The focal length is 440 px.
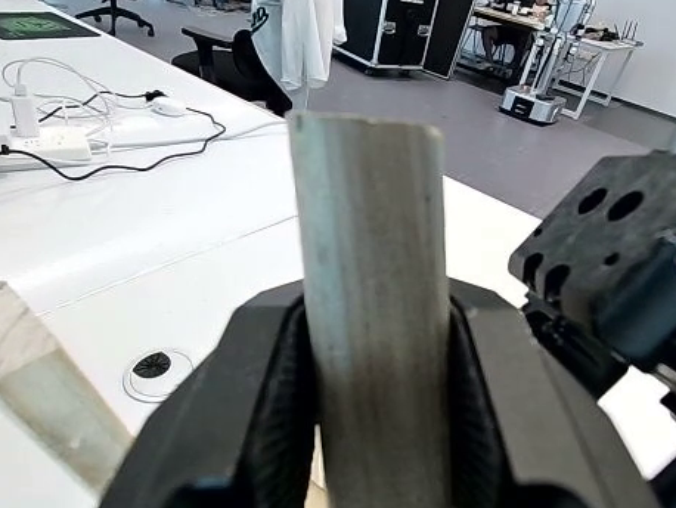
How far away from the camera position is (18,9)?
52.51 inches

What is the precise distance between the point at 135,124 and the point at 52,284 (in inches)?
17.26

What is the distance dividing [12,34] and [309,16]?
1042 mm

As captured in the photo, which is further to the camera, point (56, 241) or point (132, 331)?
point (56, 241)

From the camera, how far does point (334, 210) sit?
68mm

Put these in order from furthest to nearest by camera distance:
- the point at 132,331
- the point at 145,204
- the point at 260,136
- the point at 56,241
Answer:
the point at 260,136
the point at 145,204
the point at 56,241
the point at 132,331

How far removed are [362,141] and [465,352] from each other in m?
0.035

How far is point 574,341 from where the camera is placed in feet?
0.354

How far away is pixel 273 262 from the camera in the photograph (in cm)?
55.3

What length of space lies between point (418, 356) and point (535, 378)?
0.019 metres

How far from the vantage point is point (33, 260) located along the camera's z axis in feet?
1.660

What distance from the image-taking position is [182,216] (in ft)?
2.018

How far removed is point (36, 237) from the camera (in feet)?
1.774

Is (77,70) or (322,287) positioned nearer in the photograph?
(322,287)

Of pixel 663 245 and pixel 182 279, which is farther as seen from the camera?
pixel 182 279

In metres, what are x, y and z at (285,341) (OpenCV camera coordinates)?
(-0.008, 0.014, 0.071)

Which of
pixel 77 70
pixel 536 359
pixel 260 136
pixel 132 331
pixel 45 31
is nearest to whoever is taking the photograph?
pixel 536 359

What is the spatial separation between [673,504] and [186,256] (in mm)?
525

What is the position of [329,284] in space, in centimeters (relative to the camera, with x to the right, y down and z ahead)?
(-0.1, 0.5, 7.1)

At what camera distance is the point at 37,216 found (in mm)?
574

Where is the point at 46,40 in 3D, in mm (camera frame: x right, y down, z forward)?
(-702, -516, 1150)

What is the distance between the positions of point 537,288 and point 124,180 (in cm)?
67.1

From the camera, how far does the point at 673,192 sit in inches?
3.38
